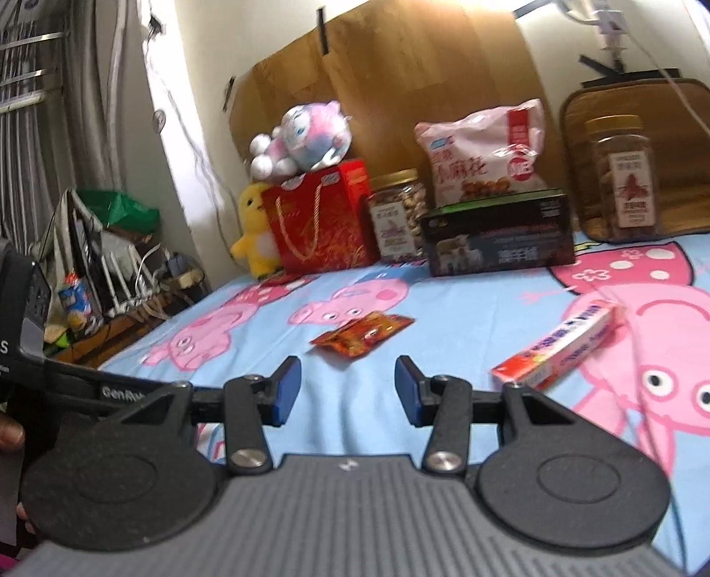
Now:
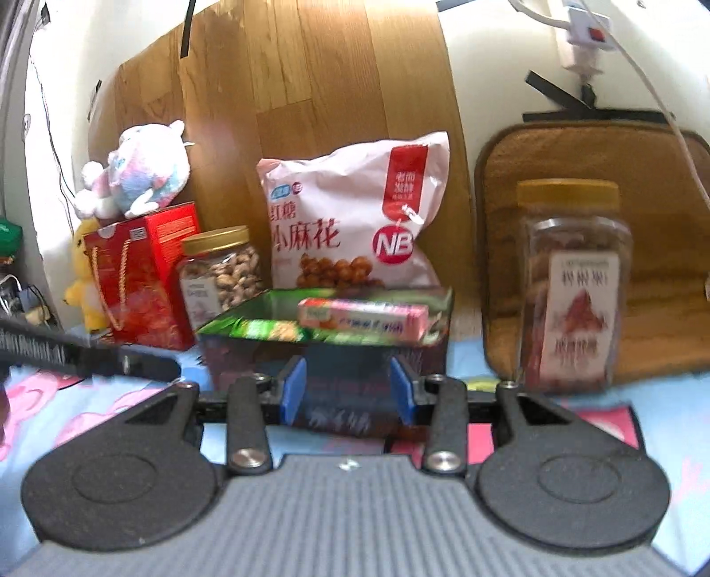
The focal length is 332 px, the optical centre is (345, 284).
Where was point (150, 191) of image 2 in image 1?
[332, 149]
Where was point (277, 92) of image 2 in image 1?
[417, 78]
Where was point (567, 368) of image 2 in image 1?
[633, 219]
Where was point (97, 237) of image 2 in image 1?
[279, 190]
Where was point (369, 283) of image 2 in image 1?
[509, 192]
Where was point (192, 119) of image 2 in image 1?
[345, 99]
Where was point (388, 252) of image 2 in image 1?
[518, 173]
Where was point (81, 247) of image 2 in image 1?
[254, 204]
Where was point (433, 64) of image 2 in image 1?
[521, 55]
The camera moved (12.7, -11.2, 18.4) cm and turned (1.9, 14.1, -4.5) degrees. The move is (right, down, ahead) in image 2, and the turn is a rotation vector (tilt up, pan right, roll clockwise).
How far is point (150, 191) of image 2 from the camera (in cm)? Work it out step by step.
In image 1: (332, 149)
Lens distortion: too large to triangulate
Depth ≈ 39.9 cm
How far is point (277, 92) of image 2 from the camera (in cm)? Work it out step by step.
In image 1: (417, 78)
Lens distortion: too large to triangulate
Depth ≈ 39.1 cm
